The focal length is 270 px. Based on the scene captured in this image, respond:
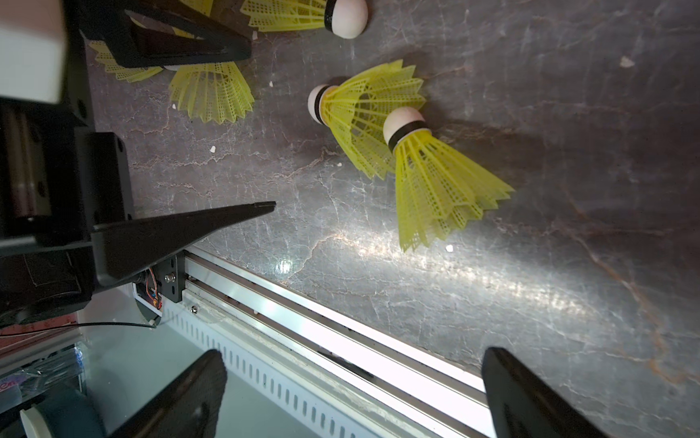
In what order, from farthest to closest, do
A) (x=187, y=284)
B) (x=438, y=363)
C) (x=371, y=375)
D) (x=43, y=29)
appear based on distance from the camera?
1. (x=187, y=284)
2. (x=371, y=375)
3. (x=438, y=363)
4. (x=43, y=29)

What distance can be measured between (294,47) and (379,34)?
0.076 m

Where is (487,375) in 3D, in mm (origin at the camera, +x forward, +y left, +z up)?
(95, -48, -50)

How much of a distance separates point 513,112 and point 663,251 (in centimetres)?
9.8

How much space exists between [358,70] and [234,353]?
0.315 m

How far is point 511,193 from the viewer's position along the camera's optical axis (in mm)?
147

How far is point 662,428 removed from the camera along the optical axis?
147 mm

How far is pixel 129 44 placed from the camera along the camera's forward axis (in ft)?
0.484

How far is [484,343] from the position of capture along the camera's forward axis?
18.5 centimetres

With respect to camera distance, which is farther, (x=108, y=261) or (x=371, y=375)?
(x=371, y=375)

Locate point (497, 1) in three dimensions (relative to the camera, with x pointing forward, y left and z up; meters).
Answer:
(0.150, -0.084, 0.115)

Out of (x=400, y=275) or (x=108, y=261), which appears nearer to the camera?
(x=108, y=261)

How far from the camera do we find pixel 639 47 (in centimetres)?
12.6

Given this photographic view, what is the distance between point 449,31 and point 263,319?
0.970 ft

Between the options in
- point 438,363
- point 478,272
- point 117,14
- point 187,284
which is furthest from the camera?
point 187,284

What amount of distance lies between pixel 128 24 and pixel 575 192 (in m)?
0.250

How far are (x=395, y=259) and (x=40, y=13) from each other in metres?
0.210

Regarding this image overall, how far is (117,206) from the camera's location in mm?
147

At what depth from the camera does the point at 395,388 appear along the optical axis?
0.228 metres

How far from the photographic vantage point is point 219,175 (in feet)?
0.963

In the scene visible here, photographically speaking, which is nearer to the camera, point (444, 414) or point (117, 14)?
point (117, 14)

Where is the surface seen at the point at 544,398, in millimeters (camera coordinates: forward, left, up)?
(71, -50, -43)

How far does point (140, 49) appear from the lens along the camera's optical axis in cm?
15.5
